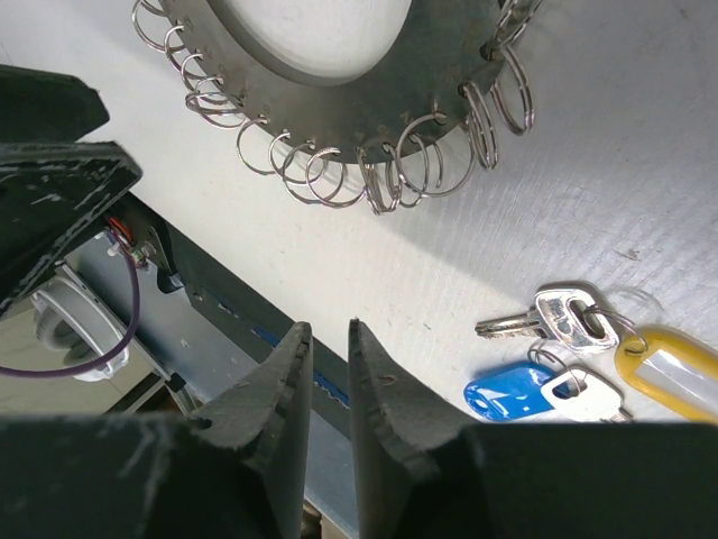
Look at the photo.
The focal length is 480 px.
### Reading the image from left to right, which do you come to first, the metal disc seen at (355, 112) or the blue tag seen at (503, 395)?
the metal disc

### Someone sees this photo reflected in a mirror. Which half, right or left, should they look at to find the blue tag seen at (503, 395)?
left

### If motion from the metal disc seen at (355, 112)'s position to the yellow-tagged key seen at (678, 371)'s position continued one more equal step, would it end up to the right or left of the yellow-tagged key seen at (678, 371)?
right

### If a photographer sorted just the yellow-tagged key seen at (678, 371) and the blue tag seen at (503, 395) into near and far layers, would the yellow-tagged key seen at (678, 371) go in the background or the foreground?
the foreground

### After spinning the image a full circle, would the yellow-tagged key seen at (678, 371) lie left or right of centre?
right

